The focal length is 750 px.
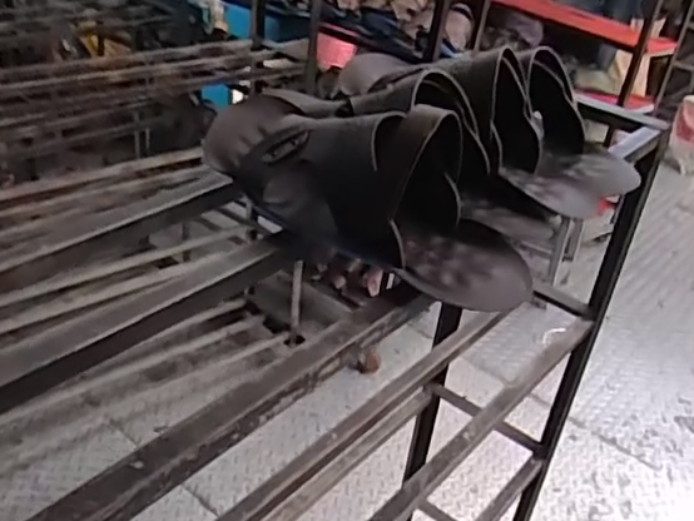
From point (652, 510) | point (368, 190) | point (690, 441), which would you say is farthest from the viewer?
point (690, 441)

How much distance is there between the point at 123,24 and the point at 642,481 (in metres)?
1.876

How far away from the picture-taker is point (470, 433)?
2.634 ft

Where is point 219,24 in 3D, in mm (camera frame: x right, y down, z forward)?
(-464, -862, 2755)

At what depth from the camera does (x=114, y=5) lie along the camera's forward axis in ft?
6.589

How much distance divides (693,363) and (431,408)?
167.9cm

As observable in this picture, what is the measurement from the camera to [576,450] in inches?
83.13

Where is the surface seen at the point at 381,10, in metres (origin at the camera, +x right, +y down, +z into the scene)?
(0.090, -0.650, 1.963)

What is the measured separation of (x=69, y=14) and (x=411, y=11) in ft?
2.889

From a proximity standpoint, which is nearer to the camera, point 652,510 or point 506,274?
point 506,274

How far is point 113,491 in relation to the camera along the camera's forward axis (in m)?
0.346

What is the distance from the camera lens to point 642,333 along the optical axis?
2696mm

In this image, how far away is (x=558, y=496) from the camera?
1.982m

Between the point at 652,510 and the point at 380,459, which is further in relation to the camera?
the point at 652,510

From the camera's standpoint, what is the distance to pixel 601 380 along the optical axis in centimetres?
238.3

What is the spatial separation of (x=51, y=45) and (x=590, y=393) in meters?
1.835

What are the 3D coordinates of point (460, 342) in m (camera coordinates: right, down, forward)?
(0.138, 0.100, 0.915)

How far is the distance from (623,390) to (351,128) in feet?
6.895

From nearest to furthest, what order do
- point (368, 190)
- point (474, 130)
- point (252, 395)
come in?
point (252, 395)
point (368, 190)
point (474, 130)

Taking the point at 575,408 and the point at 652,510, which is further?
the point at 575,408

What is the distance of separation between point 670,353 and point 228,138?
7.796ft

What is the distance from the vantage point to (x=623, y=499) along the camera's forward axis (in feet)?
6.624

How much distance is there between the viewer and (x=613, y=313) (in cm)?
277.4
